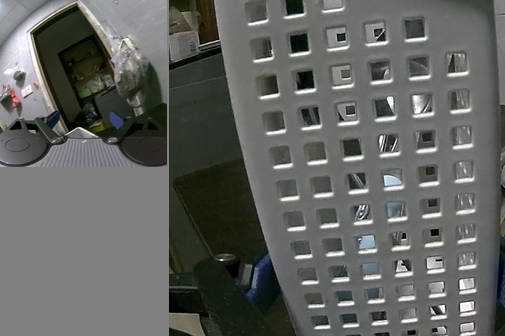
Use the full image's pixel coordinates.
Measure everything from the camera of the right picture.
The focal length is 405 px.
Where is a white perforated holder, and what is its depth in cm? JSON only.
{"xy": [362, 117], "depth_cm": 10.0}
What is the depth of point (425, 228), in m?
0.109
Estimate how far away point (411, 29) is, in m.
0.096
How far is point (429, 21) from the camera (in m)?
0.094
